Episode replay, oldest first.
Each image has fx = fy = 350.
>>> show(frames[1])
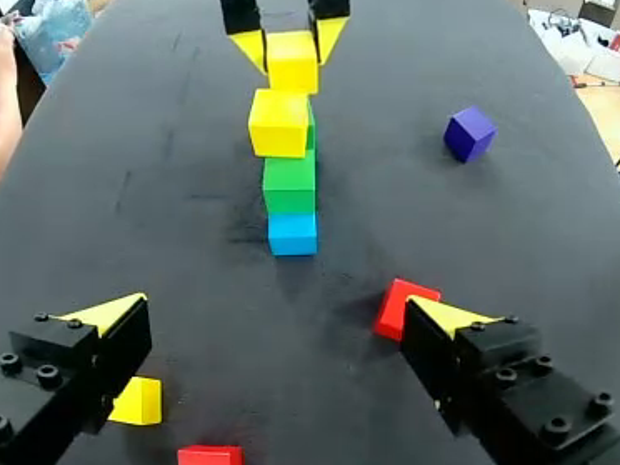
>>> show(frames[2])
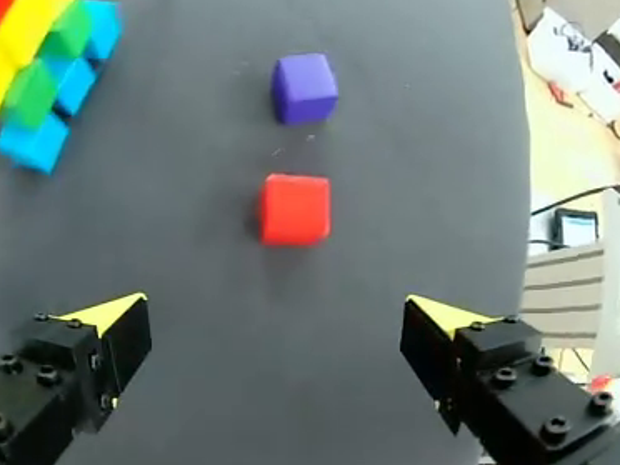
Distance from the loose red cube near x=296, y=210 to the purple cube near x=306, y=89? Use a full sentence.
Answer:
The direct distance between the purple cube near x=306, y=89 and the loose red cube near x=296, y=210 works out to 2.7 in.
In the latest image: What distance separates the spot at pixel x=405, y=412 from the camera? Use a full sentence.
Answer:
Judging by eye, the spot at pixel x=405, y=412 is 7.8 in from the camera.
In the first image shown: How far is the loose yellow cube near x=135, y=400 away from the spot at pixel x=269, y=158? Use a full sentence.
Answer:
distance from the loose yellow cube near x=135, y=400 to the spot at pixel x=269, y=158 is roughly 6.6 in
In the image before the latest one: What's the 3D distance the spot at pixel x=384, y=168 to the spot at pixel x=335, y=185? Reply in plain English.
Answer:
Straight-line distance, the spot at pixel x=384, y=168 to the spot at pixel x=335, y=185: 1.7 in.
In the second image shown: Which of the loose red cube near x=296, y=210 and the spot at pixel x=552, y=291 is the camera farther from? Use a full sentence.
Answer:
Of the loose red cube near x=296, y=210 and the spot at pixel x=552, y=291, the one farther from the camera is the spot at pixel x=552, y=291.
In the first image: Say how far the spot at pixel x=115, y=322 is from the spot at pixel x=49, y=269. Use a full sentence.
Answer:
As the crow flies, the spot at pixel x=115, y=322 to the spot at pixel x=49, y=269 is 8.7 in.
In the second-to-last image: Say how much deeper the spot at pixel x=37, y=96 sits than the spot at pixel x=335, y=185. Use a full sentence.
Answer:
How much farther the spot at pixel x=37, y=96 is than the spot at pixel x=335, y=185 from the camera: 42.7 in.
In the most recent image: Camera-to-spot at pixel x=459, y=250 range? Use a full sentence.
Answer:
In camera coordinates, the spot at pixel x=459, y=250 has a depth of 8.8 in.
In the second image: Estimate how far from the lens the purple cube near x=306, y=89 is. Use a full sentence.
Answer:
The camera's distance to the purple cube near x=306, y=89 comes out to 7.1 in.
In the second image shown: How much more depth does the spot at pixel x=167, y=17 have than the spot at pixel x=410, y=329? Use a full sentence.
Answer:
From the viewpoint, the spot at pixel x=167, y=17 is farther than the spot at pixel x=410, y=329 by approximately 3.6 in.
